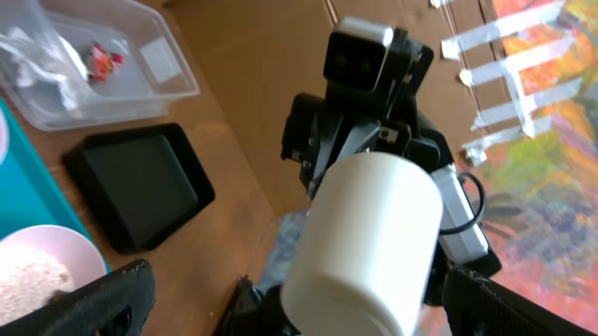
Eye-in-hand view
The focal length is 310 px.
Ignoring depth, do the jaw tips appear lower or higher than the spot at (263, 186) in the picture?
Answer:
Lower.
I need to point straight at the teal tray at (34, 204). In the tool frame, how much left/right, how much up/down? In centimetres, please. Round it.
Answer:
31 centimetres left and 12 centimetres down.
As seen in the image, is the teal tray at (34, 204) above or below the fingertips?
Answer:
Above.
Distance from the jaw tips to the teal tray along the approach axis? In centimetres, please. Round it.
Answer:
About 23 centimetres.
